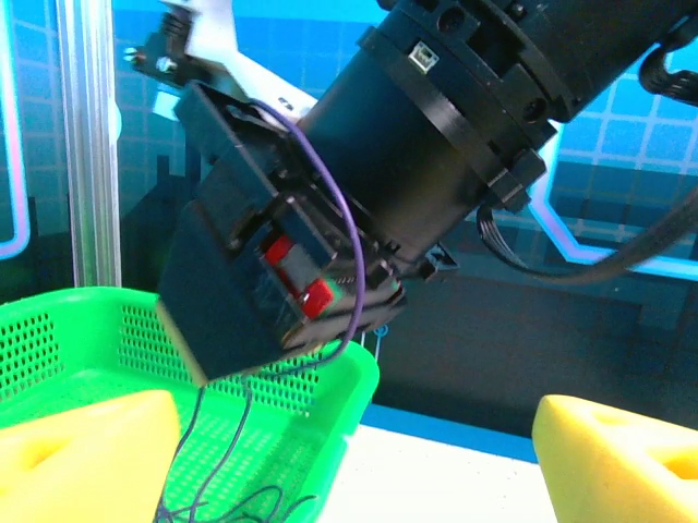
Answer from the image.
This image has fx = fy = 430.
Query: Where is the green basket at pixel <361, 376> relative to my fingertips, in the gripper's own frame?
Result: right 0.6 cm, down 18.6 cm, forward 21.8 cm
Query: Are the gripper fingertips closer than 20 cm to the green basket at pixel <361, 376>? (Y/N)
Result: N
